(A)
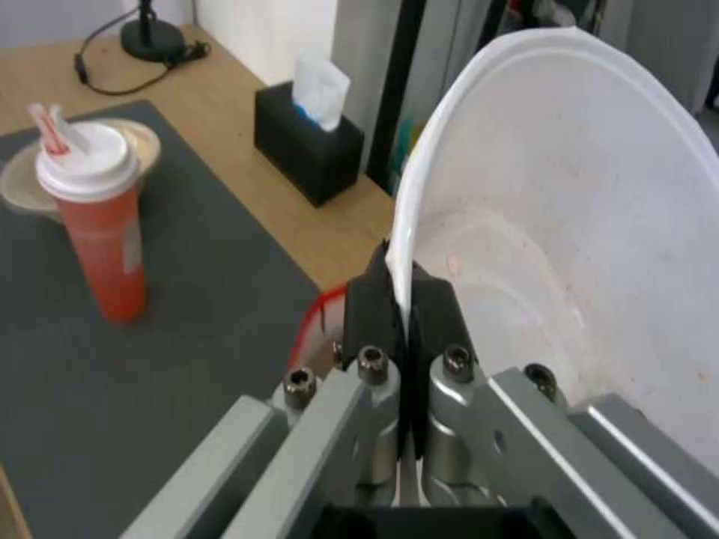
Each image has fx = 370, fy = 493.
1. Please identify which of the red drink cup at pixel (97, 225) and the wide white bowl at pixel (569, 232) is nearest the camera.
wide white bowl
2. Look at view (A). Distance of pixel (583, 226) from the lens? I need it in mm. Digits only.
197
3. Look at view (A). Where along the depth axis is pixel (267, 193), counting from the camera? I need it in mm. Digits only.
712
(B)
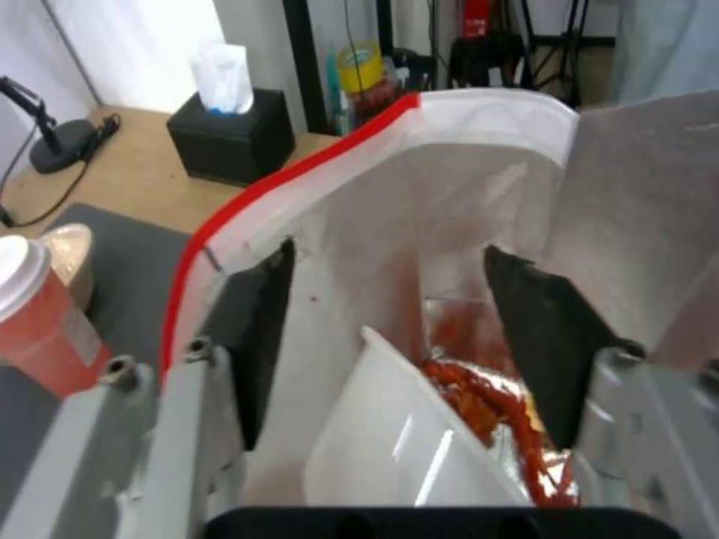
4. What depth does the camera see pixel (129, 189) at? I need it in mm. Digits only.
759
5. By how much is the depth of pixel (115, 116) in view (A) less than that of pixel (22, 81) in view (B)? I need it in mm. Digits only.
278
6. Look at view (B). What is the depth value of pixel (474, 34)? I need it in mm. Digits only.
2250
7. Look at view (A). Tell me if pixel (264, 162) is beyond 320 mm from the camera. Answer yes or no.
Yes.
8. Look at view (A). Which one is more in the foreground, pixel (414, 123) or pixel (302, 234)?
pixel (302, 234)
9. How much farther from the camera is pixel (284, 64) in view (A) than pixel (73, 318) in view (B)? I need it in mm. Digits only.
475
